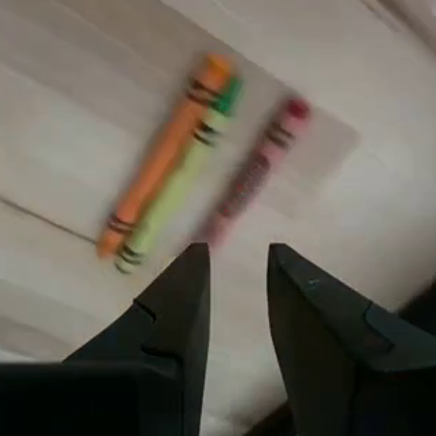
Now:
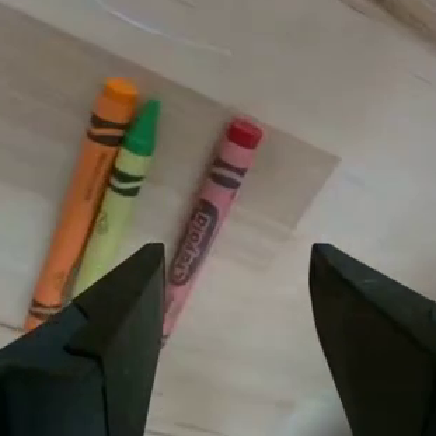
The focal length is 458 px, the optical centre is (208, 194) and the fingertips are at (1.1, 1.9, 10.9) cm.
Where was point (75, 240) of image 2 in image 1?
[156, 173]
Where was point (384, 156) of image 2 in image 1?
[395, 138]
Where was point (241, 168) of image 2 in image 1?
[292, 134]
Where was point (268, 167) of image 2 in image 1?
[311, 135]
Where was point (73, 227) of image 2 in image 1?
[158, 162]
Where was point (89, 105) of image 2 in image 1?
[186, 71]
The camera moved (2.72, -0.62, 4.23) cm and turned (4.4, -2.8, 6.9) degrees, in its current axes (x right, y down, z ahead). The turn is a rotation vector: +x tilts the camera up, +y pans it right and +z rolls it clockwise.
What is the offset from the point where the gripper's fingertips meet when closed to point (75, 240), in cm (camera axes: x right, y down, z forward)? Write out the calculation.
Match in image 1: (156, 173)
Lens distortion: small
With the camera's turn undone = (156, 173) rotated by (-4.4, 2.8, -6.9) degrees = (179, 213)
Disparity in x = 179 - 75 = 104 px
Pixels from centre = 179 - 208 = -29 px
Depth = (focal length · move right - pixels from centre · move ahead) / disparity = (458 · 2.72 - (-29) · 4.23) / 104 = (1245.76 - (-122.67)) / 104 = 1368.43 / 104 = 13.2 cm
Right of the camera = (x - centre x) · depth / focal length = (75 - 208) · 13.2 / 458 = -3.8 cm
Down from the camera = (y - centre y) · depth / focal length = (240 - 194) · 13.2 / 458 = 1.3 cm
Offset = (right, down, depth) - fingertips = (-3.8, 1.3, 13.2) - (1.1, 1.9, 10.9) = (-4.9, -0.6, 2.3) cm
Would closing now pinch that exact spot? no
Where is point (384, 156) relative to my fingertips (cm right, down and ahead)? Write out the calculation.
Match in image 1: (395, 138)
Lens distortion: small
With the camera's turn undone = (395, 138) rotated by (-4.4, 2.8, -6.9) degrees = (414, 149)
Disparity in x = 414 - 384 = 30 px
Pixels from centre = 414 - 208 = 206 px
Depth = (focal length · move right - pixels from centre · move ahead) / disparity = (458 · 2.72 - 206 · 4.23) / 30 = (1245.76 - 871.38) / 30 = 374.38 / 30 = 12.5 cm
Right of the camera = (x - centre x) · depth / focal length = (384 - 208) · 12.5 / 458 = 4.8 cm
Down from the camera = (y - centre y) · depth / focal length = (156 - 194) · 12.5 / 458 = -1.0 cm
Offset = (right, down, depth) - fingertips = (4.8, -1.0, 12.5) - (1.1, 1.9, 10.9) = (3.7, -2.9, 1.6) cm
Would closing now pinch that exact spot? no
